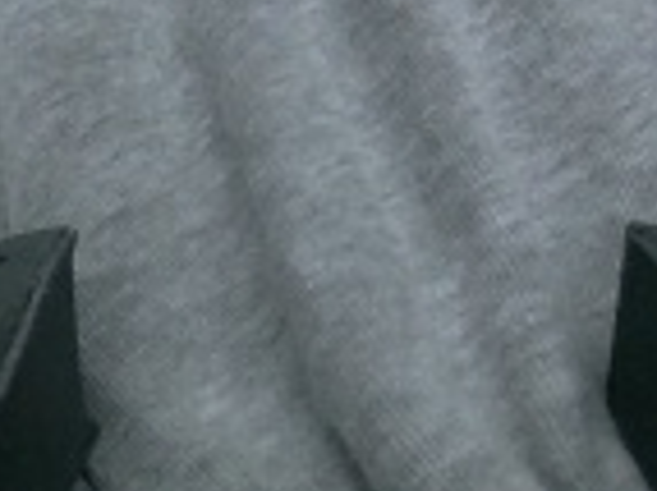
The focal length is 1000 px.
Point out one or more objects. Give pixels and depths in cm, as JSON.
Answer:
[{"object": "grey cloth", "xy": [397, 25], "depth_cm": 11.5}]

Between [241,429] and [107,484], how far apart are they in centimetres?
1.3

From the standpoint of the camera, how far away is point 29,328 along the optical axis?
0.260ft

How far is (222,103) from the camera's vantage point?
109mm

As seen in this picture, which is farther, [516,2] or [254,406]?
[516,2]

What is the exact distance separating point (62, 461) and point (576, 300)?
2.02 inches

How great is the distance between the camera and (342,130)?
0.106 meters

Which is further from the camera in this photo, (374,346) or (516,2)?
(516,2)

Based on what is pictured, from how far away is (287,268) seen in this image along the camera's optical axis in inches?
3.88

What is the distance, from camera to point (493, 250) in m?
0.101

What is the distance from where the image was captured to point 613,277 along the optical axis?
0.334ft

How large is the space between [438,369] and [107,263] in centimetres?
3.4

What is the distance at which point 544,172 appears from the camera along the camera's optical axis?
4.17 inches

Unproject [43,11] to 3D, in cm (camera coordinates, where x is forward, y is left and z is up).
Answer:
(11.6, 3.4, 2.8)

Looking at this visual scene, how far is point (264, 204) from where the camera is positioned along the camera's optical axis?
0.332 ft

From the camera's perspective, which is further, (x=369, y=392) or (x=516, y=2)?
(x=516, y=2)

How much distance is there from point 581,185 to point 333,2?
0.119 ft

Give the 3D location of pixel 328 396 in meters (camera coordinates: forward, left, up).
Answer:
(0.095, 0.000, -0.014)
